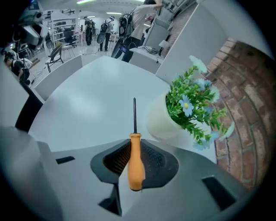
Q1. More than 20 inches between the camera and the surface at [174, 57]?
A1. Nope.

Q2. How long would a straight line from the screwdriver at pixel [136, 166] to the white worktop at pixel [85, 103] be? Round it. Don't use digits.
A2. Eight inches.

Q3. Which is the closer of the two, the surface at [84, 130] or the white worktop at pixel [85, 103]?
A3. The surface at [84, 130].

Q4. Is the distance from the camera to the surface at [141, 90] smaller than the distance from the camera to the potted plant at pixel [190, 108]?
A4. Nope.

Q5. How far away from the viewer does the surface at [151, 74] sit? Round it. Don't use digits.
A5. Fifteen inches.

